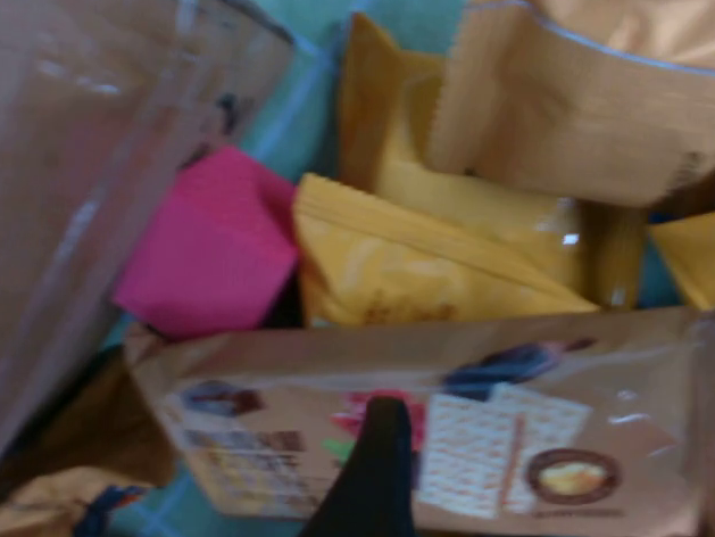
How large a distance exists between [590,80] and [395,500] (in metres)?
0.117

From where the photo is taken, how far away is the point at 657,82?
0.152 meters

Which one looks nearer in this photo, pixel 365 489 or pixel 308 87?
pixel 365 489

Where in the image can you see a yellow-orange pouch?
(414,262)

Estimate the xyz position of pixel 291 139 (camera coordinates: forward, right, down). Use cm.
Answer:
(23.1, -2.2, -4.3)

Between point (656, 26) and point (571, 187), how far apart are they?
45 millimetres

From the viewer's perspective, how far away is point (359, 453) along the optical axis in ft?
0.295

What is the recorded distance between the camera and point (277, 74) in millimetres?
221

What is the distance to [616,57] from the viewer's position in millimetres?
154

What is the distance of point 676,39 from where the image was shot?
0.148m

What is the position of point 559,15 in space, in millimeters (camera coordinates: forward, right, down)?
(157, 46, -57)

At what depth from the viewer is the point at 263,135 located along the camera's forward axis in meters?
0.232

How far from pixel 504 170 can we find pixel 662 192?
40 millimetres

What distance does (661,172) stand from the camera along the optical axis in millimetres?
168

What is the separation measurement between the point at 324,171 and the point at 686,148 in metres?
0.111

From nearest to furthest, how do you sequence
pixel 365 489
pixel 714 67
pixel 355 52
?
pixel 365 489
pixel 714 67
pixel 355 52

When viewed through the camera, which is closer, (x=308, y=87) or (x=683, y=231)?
(x=683, y=231)

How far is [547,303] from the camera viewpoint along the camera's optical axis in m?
0.183

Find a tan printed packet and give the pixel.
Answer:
(448, 427)
